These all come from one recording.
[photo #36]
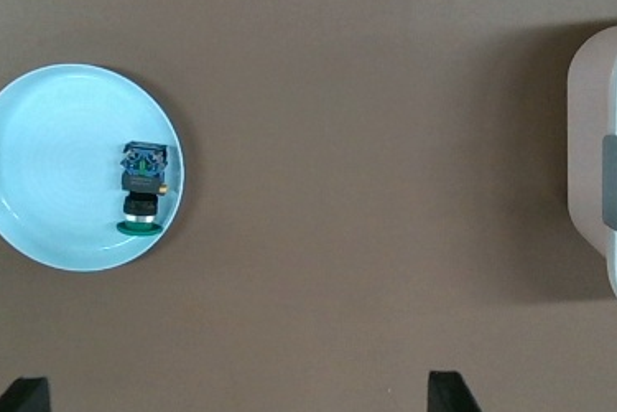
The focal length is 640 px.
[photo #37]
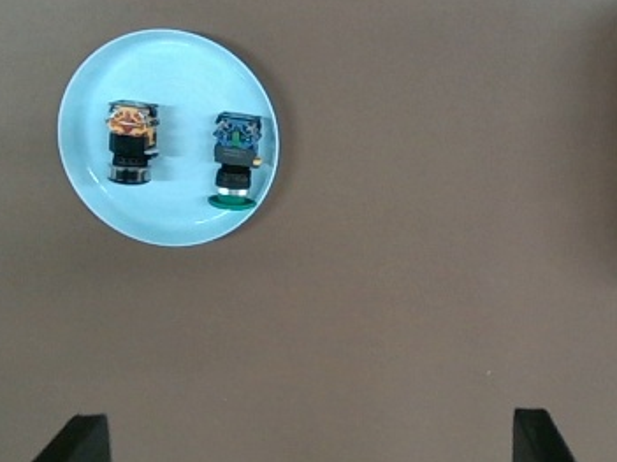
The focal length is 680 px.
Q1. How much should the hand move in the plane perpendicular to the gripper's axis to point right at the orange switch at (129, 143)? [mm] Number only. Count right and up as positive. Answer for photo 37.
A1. (-177, +48)

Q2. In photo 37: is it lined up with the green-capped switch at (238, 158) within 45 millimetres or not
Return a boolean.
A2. false

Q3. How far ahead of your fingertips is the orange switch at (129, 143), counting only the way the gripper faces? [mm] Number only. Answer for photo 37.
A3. 394

